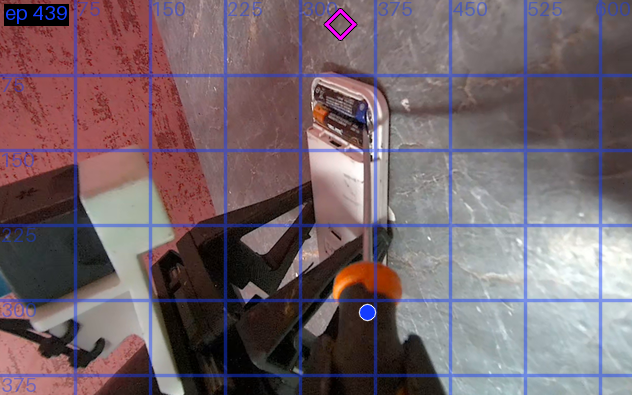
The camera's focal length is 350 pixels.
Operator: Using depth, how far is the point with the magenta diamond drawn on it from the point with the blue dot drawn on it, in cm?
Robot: 13.0 centimeters or so.
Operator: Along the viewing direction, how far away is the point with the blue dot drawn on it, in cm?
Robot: It's 8.8 centimeters away.
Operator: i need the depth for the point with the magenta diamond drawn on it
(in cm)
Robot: 16.4 centimeters.
